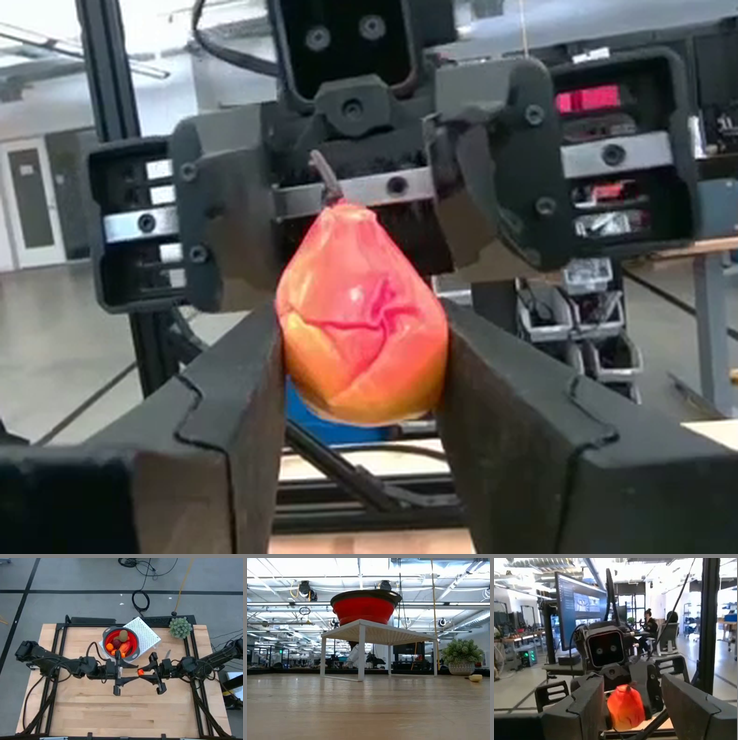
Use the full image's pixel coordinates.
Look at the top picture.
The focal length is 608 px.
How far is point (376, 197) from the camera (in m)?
0.182
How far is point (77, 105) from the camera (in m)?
5.672
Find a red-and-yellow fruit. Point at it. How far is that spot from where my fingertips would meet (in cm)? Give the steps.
Where the fingertips would meet: pixel (353, 326), depth ≈ 10.9 cm
Red-and-yellow fruit: pixel (361, 326), depth ≈ 8.9 cm
Forward = object depth − fingertip depth = 8.9 − 10.9 = -2.0 cm
Right of the fingertips ≈ -0.1 cm
Down from the fingertips ≈ -0.3 cm
Distance = √(forward² + right² + down²) = √((-2.0)² + (-0.1)² + (-0.3)²) = 2.0 cm
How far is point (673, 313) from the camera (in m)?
3.529
